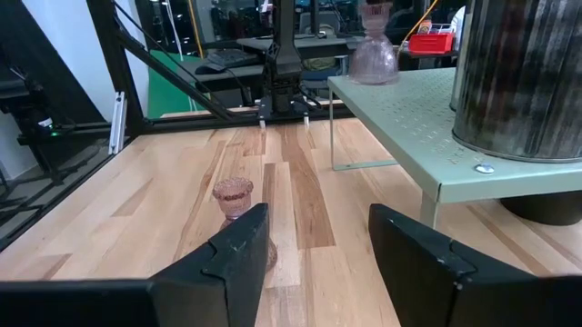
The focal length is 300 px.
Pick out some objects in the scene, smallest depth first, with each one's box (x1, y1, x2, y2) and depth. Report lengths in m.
- metal cylinder pot: [453, 0, 582, 163], 0.152 m
- pink glass candle holder: [212, 177, 278, 271], 0.274 m
- black round pot: [500, 191, 582, 226], 0.326 m
- pink glass candle holder: [349, 3, 398, 84], 0.362 m
- black computer mouse: [195, 64, 226, 74], 1.135 m
- red plastic basket: [408, 33, 455, 54], 2.210 m

